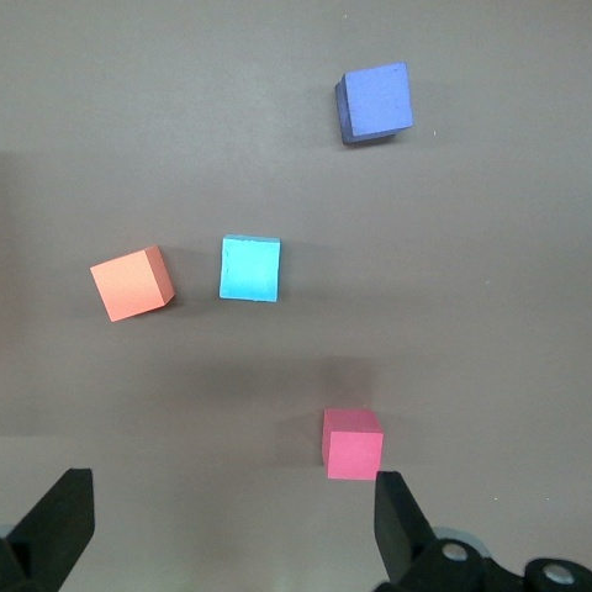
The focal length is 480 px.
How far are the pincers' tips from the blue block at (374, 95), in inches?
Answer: Around 15.7 inches, I'd say.
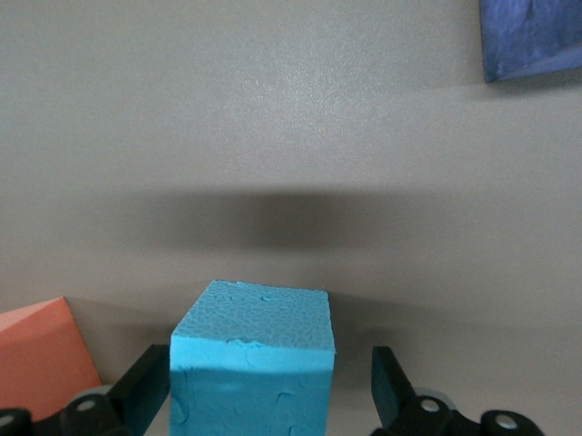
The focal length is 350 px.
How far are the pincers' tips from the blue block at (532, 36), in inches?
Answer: Around 6.5 inches, I'd say.
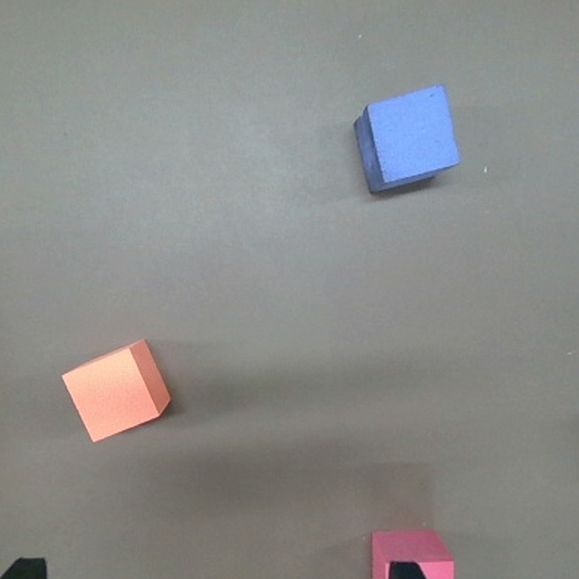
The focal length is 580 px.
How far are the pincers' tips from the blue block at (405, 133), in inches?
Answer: Around 14.5 inches, I'd say.
